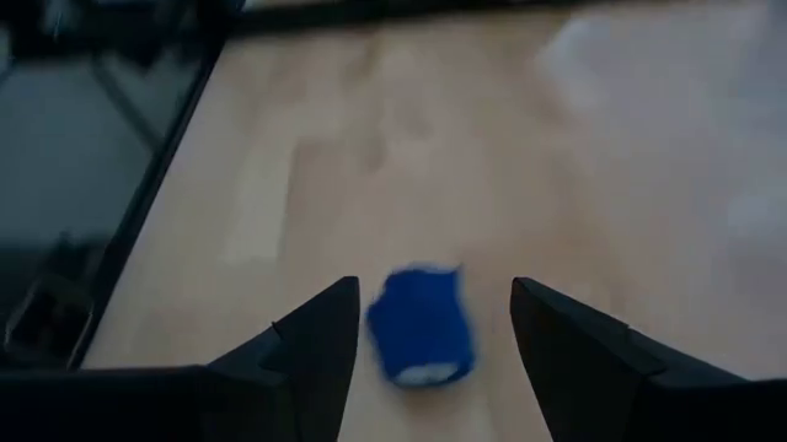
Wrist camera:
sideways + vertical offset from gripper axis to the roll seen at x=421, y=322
Right 0.2 cm; down 6.7 cm.
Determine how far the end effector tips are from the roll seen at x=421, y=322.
10.6 cm.
